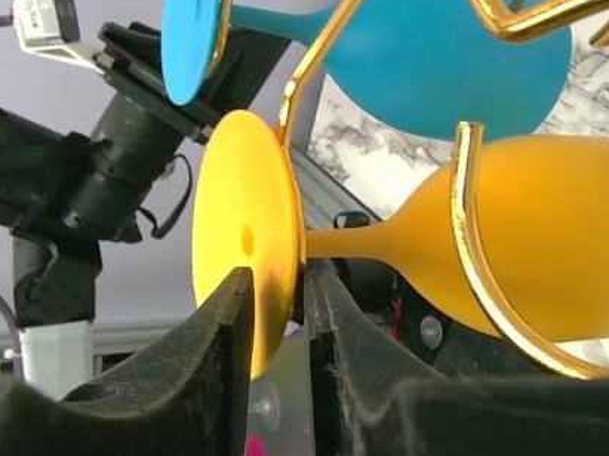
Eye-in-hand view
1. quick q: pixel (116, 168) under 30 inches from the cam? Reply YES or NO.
YES
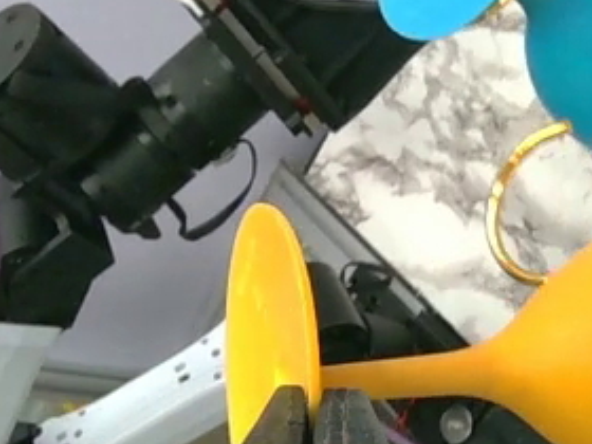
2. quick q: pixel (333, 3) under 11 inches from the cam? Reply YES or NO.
NO
